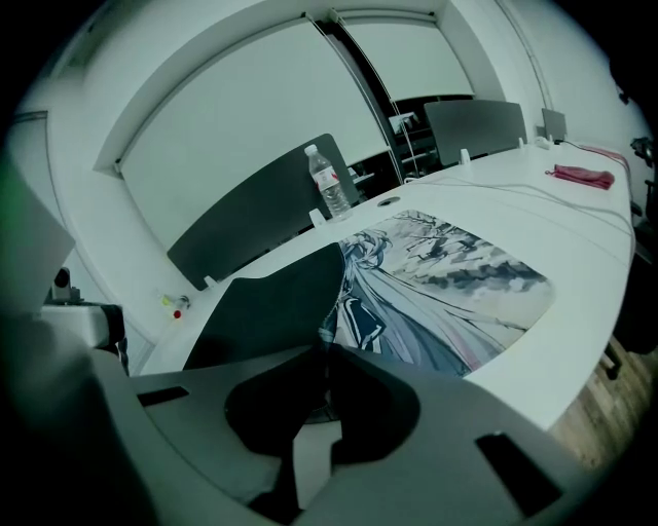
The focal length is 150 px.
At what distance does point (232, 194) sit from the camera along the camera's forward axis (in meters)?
0.436

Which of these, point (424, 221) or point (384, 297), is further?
point (424, 221)

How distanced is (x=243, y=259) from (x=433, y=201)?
627 mm

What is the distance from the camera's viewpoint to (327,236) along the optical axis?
40.0 cm

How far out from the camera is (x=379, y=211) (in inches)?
14.94

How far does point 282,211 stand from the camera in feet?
1.592

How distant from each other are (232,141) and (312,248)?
599 millimetres

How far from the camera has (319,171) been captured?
14.75 inches

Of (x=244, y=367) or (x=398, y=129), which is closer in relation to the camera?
(x=244, y=367)

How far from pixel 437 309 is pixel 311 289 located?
166 mm

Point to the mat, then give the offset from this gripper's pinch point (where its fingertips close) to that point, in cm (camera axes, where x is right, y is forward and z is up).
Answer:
[443, 276], offset (12.9, 3.6, 4.1)

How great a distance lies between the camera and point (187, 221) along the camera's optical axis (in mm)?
604

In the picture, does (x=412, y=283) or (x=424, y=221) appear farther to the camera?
(x=424, y=221)

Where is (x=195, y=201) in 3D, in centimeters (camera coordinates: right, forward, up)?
(-62.0, 57.0, 30.1)

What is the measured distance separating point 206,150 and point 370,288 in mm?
836

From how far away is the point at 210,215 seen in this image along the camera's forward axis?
455 millimetres

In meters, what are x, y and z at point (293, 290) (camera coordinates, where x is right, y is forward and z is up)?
(-0.056, 0.246, -0.039)

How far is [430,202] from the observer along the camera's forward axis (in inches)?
11.55
